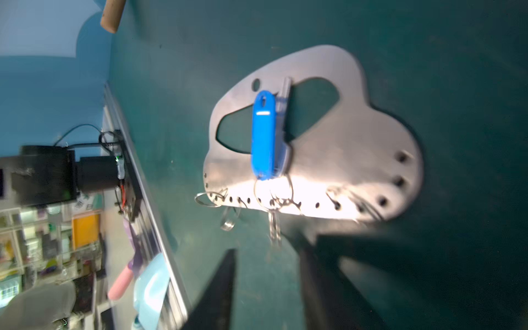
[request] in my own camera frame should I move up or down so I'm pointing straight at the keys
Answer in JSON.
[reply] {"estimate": "up"}
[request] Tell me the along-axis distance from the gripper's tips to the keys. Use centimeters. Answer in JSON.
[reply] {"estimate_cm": 3.5}
